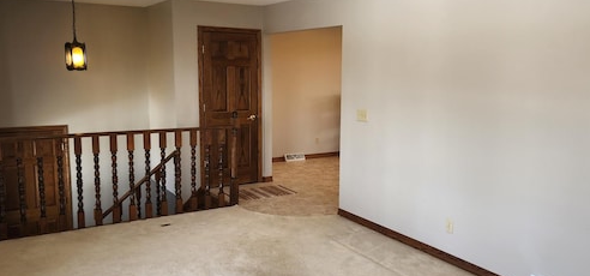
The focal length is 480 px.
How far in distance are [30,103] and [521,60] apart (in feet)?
18.5

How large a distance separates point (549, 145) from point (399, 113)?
140cm

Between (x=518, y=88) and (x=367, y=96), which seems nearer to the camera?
(x=518, y=88)

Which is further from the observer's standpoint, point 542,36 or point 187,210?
point 187,210

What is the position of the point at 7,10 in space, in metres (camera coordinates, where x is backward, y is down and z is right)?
(-5.87, -1.53, -3.45)

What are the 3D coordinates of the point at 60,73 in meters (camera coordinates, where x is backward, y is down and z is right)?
(-6.29, -0.83, -3.03)

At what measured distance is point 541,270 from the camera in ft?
10.1

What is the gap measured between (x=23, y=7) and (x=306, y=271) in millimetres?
4901

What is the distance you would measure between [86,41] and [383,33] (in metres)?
4.13

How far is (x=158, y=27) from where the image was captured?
6170 mm

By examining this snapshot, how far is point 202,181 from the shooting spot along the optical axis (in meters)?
5.82

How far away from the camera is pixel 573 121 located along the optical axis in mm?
2807

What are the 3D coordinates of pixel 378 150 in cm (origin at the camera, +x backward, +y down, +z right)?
(-444, 12, 77)

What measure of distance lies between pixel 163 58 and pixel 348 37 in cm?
260

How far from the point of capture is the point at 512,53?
124 inches

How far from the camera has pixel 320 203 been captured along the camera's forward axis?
17.8 ft

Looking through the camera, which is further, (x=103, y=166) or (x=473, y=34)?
(x=103, y=166)

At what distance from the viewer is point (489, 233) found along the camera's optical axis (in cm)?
341

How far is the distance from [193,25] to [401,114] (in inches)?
115

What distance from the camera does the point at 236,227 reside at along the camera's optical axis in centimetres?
457

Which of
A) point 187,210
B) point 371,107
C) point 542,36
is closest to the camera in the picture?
point 542,36

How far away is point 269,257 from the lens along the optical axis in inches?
150

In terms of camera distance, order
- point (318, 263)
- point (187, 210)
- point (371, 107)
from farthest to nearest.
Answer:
1. point (187, 210)
2. point (371, 107)
3. point (318, 263)
